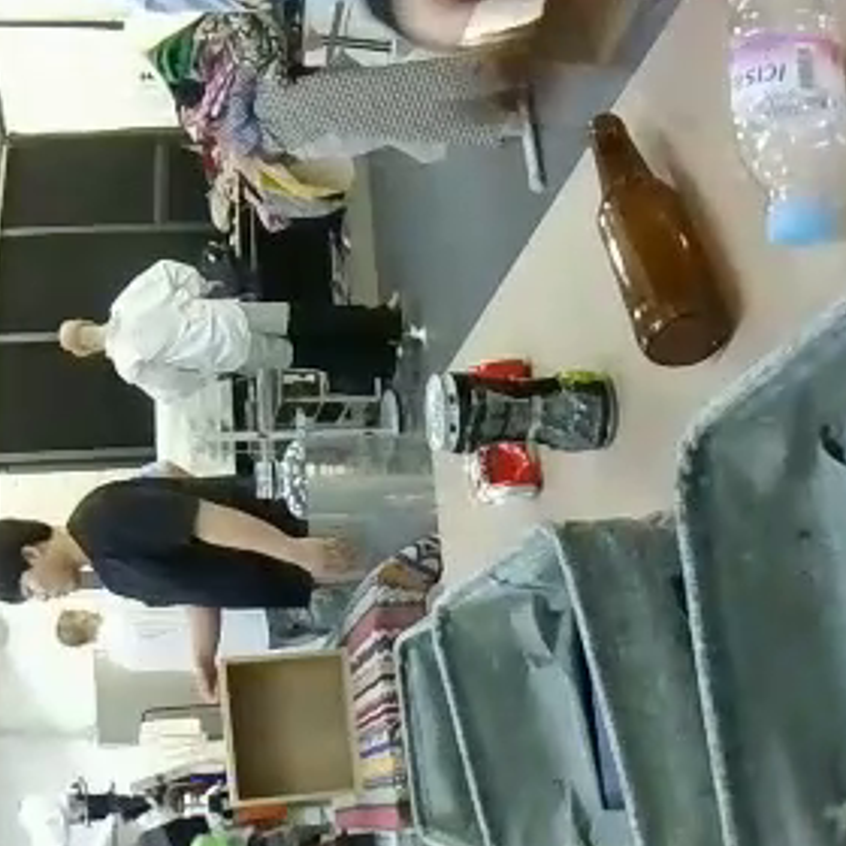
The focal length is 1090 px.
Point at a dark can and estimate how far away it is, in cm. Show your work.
Location: (521, 409)
Opposite edges: (424, 413), (617, 413)
Size in the image = 617 - 424 = 193 px
True size ~ 13.7 cm
Depth = focal length * true size / size in the image = 1090 * 13.7 / 193 = 77.4 cm
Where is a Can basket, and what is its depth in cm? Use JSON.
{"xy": [768, 629], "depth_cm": 49.3}
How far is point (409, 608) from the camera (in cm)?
238.9
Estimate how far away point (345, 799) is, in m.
2.80
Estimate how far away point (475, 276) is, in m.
4.08
